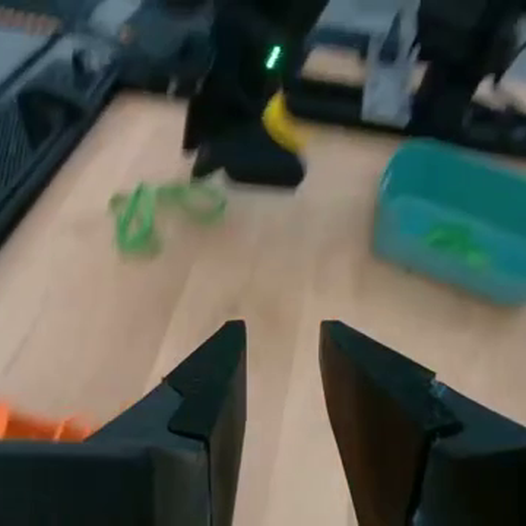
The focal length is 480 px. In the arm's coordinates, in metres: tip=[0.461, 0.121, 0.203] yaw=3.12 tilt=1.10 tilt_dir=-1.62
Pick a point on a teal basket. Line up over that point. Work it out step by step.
Teal basket: pixel (478, 227)
Where the gripper would land: below the image
Offset right in the image: about 0.215 m
Offset up in the image: about 0.256 m
Image right, in the arm's axes = (cos(yaw), sin(yaw)) = (cos(3.12), sin(3.12)) = (-1.000, 0.022)
Image up, in the arm's axes = (-sin(yaw), cos(yaw)) = (-0.022, -1.000)
Move = offset right * image right + offset up * image up = 0.215 * (-1.000, 0.022) + 0.256 * (-0.022, -1.000) = (-0.221, -0.251) m
New position = tip + move = (0.461, 0.121) + (-0.221, -0.251) = (0.240, -0.130) m
Length of the move = sqrt((-0.221)^2 + (-0.251)^2) = 0.334 m
Lined up to begin with (within 0.02 m)? 0.334 >= 0.02, so no
